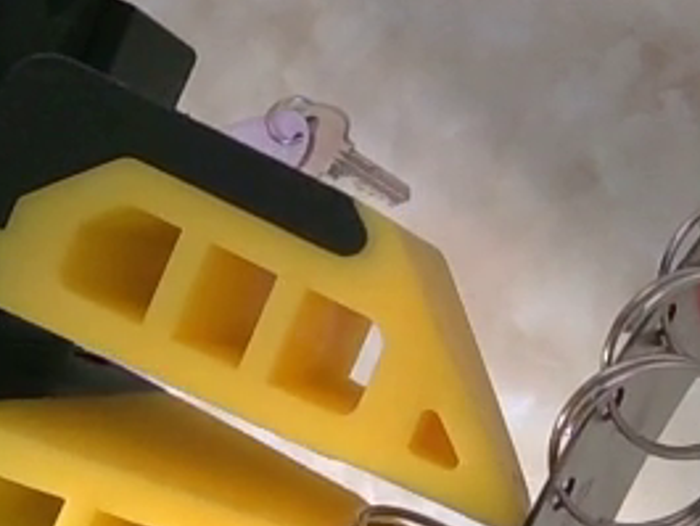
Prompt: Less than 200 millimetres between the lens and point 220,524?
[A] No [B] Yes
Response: B

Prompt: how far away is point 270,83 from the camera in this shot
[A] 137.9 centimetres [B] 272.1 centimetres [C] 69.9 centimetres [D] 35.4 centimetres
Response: D

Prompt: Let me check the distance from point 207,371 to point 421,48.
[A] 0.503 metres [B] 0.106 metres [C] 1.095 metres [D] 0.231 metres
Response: D

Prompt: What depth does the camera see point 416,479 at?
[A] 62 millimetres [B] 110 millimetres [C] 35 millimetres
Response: B

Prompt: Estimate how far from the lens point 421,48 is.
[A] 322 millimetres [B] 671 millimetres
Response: A

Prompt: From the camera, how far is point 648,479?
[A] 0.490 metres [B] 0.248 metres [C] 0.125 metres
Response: B

